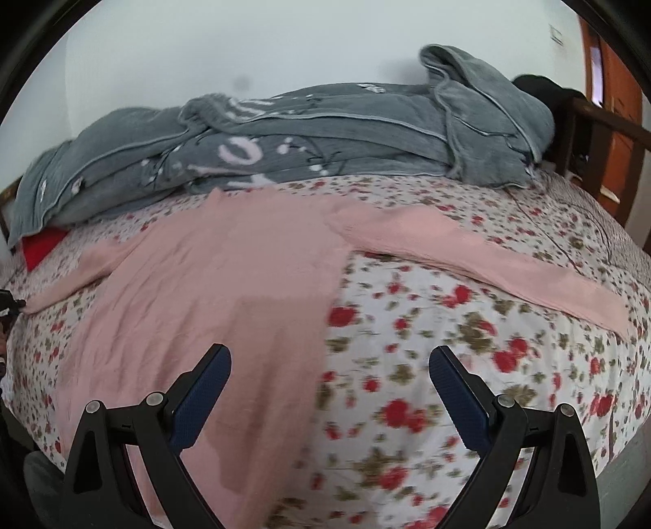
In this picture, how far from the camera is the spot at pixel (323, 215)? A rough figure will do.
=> 14 inches
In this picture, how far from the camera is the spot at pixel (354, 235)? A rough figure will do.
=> 12 inches
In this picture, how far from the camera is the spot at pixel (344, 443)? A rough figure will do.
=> 5 inches
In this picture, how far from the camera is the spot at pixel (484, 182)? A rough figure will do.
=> 18 inches
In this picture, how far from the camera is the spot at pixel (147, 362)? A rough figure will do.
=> 7 inches
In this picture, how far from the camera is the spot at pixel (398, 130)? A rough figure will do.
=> 17 inches
